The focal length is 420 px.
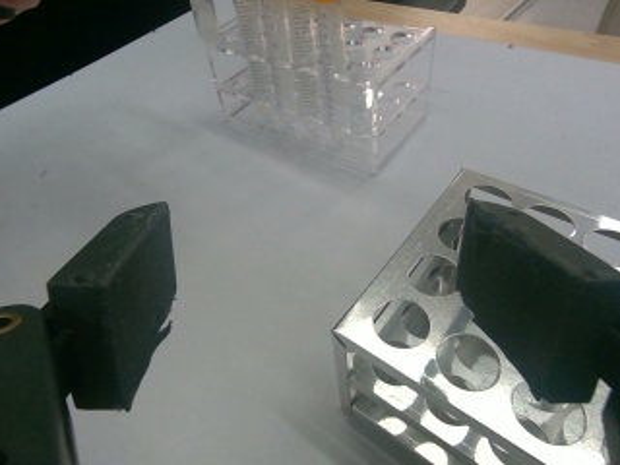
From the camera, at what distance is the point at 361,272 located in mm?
251

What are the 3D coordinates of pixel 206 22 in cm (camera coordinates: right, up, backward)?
(-7.9, 15.9, -31.3)

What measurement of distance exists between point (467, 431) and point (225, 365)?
0.397ft

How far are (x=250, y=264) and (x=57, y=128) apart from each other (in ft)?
0.884

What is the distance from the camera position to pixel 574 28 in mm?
1860

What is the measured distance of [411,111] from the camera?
0.317m

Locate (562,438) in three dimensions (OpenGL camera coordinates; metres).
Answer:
(0.067, -0.055, -0.116)

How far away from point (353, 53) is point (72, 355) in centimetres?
26.9

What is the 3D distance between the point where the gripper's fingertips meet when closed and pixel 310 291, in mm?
134

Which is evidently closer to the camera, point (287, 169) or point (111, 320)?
point (111, 320)

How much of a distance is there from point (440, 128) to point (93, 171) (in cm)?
28.3

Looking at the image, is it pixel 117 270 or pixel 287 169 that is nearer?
pixel 117 270

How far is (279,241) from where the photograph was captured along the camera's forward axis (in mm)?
272

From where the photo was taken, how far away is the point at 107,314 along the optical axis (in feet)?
0.224

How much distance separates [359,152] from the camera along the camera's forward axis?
0.305 m

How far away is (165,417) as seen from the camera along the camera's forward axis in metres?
0.202

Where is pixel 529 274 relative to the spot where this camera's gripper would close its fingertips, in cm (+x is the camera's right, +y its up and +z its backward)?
(4.0, 0.1, 3.0)

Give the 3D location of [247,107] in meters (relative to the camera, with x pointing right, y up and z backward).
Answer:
(-0.057, 0.113, -0.376)

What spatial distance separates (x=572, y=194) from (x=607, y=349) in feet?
0.779

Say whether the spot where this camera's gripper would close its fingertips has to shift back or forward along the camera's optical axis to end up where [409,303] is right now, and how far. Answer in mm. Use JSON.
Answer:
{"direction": "forward", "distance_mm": 39}

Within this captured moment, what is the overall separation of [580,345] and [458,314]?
2.74 inches

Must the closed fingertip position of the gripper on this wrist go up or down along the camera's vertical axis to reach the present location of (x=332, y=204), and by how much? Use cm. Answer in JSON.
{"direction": "up", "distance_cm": 2.8}

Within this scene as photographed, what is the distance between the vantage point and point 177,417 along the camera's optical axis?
201mm

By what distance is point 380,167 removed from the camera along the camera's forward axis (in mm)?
309

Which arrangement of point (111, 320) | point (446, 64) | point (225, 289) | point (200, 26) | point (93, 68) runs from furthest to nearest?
point (93, 68), point (446, 64), point (200, 26), point (225, 289), point (111, 320)

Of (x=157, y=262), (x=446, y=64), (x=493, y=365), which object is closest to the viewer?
(x=157, y=262)

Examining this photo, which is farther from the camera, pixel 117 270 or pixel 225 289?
pixel 225 289
